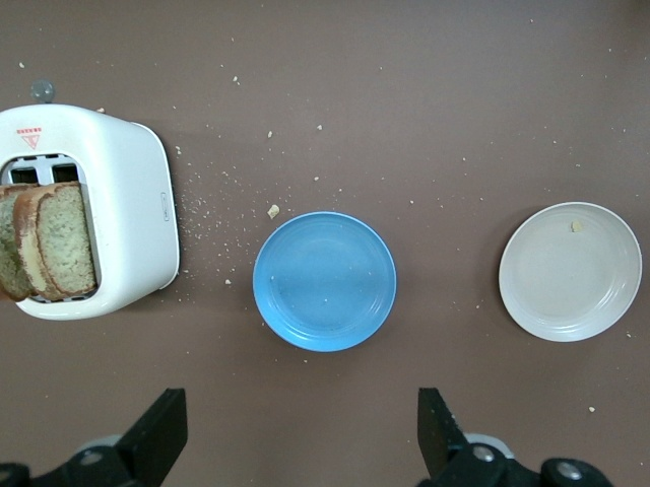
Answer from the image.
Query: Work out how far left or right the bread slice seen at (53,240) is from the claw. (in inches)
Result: Left 9.5 in
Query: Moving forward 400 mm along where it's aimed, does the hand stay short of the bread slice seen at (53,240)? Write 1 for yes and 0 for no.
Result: 0
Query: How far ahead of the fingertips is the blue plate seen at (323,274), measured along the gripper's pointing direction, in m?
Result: 0.396 m
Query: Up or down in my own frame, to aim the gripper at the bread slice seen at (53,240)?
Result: Up
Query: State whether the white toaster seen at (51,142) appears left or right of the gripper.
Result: Left
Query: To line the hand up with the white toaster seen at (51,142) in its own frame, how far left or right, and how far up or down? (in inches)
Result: Left 10.4 in; up 5.8 in
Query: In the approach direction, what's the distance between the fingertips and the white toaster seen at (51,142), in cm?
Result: 23.4 cm
